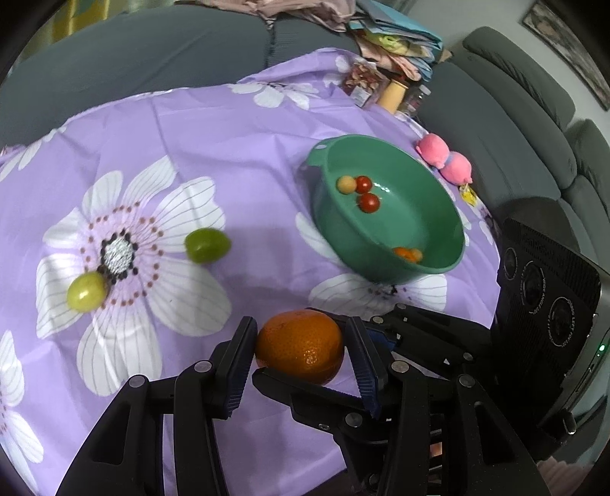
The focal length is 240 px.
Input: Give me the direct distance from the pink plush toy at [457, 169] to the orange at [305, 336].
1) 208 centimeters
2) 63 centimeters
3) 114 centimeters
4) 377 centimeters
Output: 2
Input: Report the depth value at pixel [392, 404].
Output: 6 centimeters.
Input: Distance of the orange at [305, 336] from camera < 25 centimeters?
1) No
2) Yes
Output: 2
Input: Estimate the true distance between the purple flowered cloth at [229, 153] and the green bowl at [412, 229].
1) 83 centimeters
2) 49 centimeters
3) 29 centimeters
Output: 3
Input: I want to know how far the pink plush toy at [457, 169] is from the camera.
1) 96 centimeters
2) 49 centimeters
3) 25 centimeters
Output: 2
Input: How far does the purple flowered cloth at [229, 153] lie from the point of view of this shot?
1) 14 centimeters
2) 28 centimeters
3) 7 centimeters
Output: 2
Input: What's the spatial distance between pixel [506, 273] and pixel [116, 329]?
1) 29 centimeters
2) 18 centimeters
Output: 1
